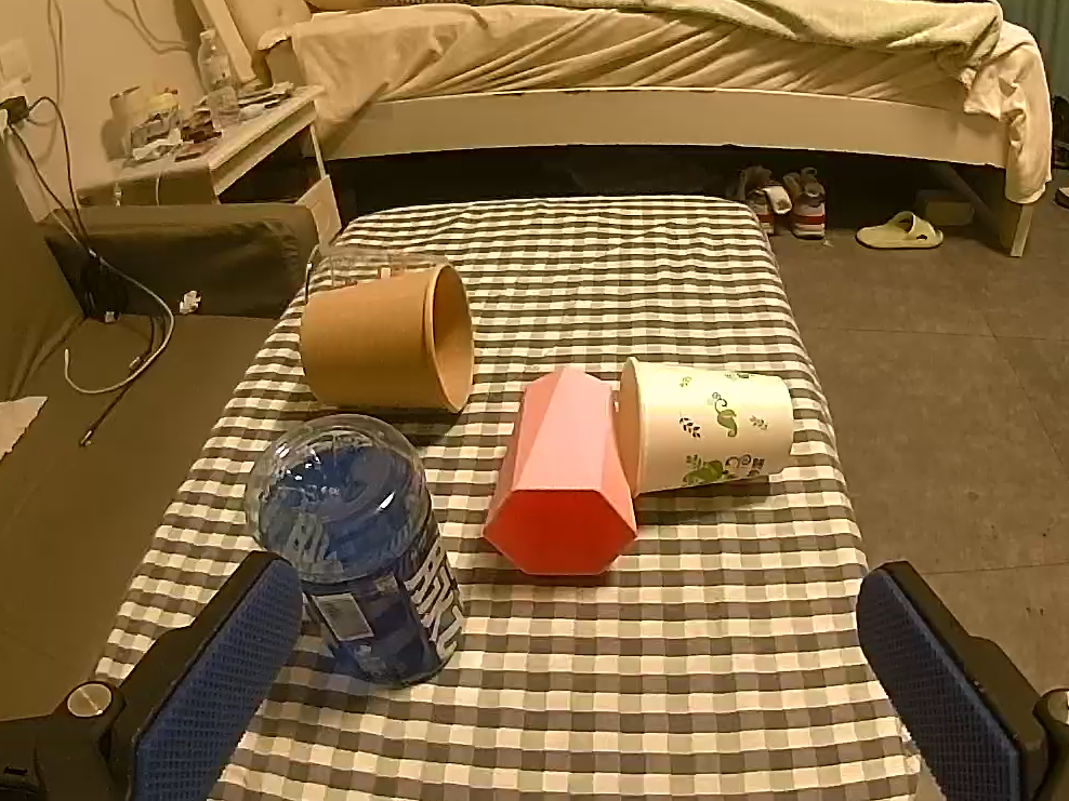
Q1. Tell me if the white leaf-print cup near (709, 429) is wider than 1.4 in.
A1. yes

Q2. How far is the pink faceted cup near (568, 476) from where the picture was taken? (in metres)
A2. Somewhere near 0.283 m.

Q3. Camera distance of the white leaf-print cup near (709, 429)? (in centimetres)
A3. Roughly 31.2 cm from the viewpoint.

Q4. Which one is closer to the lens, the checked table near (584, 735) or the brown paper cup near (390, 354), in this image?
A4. That would be the checked table.

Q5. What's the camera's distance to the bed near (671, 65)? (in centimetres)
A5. I'd estimate 136.1 cm.

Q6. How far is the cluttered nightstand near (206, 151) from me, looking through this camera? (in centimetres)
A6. 105.3 cm, roughly.

